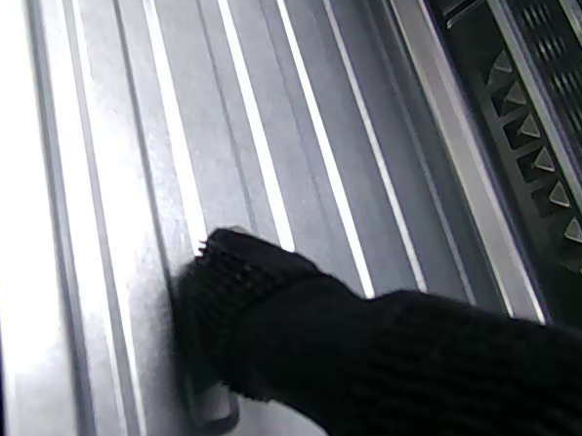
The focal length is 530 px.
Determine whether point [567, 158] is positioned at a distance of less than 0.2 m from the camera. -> No
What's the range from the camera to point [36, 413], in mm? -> Around 74 mm
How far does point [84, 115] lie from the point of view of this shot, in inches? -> Around 4.2 in
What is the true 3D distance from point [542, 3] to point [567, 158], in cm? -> Around 8.4 cm
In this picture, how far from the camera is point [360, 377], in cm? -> Around 6.6 cm
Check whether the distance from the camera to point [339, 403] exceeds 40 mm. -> Yes
